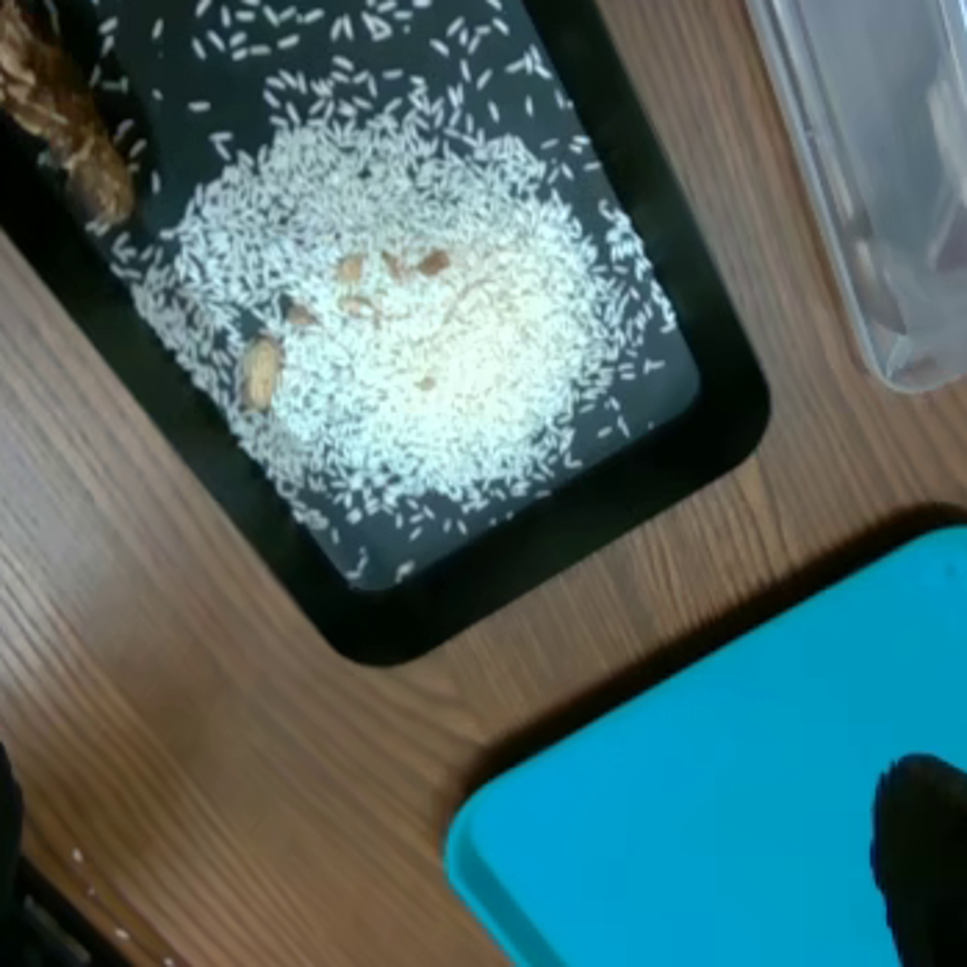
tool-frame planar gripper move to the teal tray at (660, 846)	right by 10.4 centimetres; down by 29.6 centimetres
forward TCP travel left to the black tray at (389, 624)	22.9 centimetres
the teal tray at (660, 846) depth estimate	45.2 centimetres
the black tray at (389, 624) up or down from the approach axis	down
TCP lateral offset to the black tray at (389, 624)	left by 2.6 centimetres
